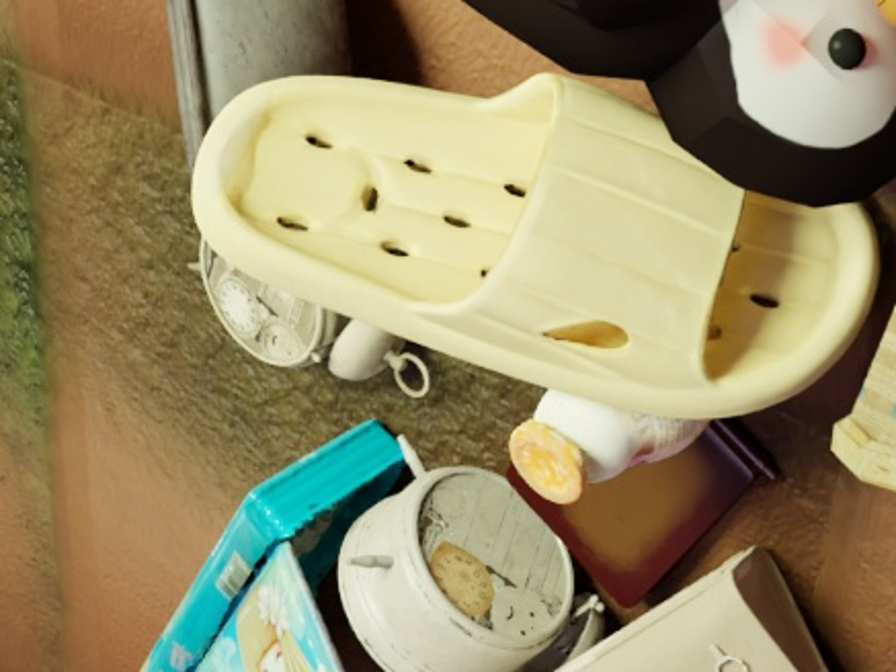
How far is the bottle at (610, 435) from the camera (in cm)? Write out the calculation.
Edges: (551, 329), (675, 456)
Physical span across the line of sight: about 6.9 cm
Span in the image = sqrt((675 - 551)^2 + (456 - 329)^2) = 177 px
Focal length: about 1880 px
Depth = focal length * physical span / span in the image = 1880 * 6.9 / 177 = 73.3 cm
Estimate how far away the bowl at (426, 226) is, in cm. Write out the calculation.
Edges: (358, 214), (477, 214)
Physical span across the line of sight: about 5.0 cm
Span in the image = 477 - 358 = 119 px
Depth = focal length * physical span / span in the image = 1880 * 5.0 / 119 = 79.0 cm
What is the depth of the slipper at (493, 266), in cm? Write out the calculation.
Edges: (224, 111), (852, 344)
Physical span across the line of sight: about 24.4 cm
Span in the image = sqrt((852 - 224)^2 + (344 - 111)^2) = 670 px
Depth = focal length * physical span / span in the image = 1880 * 24.4 / 670 = 68.5 cm
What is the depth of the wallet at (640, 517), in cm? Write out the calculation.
Edges: (577, 564), (740, 426)
Physical span across the line of sight: about 9.4 cm
Span in the image = sqrt((740 - 577)^2 + (564 - 426)^2) = 214 px
Depth = focal length * physical span / span in the image = 1880 * 9.4 / 214 = 82.6 cm
